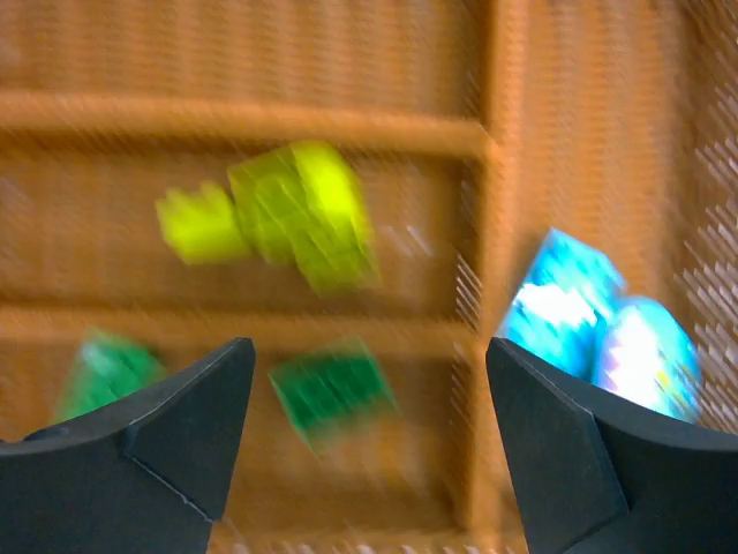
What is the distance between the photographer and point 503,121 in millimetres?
183

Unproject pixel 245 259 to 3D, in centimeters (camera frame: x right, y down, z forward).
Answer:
(-7.0, -1.2, 23.9)

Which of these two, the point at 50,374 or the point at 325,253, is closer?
the point at 325,253

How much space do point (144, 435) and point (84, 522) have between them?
0.017 metres

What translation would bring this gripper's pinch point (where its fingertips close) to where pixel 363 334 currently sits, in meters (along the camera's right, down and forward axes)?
(-0.003, 0.000, 0.041)

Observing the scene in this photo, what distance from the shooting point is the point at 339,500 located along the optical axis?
0.726 feet

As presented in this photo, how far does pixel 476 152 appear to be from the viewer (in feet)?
0.619

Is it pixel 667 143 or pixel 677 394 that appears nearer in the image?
pixel 677 394

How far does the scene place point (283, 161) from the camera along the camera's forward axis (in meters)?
0.197

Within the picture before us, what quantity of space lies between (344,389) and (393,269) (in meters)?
0.067

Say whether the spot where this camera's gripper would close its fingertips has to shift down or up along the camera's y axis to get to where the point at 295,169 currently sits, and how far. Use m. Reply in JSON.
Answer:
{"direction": "up", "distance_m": 0.070}

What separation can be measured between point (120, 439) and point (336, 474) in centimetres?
18.9

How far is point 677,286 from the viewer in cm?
23.5

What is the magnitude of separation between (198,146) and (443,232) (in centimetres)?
13.6

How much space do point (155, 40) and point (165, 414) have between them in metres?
0.224

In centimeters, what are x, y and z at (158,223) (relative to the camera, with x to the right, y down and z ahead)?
(-11.6, -3.1, 23.8)

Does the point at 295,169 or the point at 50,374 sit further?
the point at 50,374

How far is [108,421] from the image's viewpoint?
3.18 inches

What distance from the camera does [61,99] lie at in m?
0.183

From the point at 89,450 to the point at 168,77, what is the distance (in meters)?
0.226

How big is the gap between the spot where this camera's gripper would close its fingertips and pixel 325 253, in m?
0.070

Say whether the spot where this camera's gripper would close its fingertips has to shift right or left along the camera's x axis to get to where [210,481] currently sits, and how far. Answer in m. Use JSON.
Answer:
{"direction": "left", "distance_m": 0.038}

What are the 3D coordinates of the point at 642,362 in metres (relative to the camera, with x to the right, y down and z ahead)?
(0.121, 0.037, 0.205)

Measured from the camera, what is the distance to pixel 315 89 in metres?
0.237

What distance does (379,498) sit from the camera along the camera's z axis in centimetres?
22.4
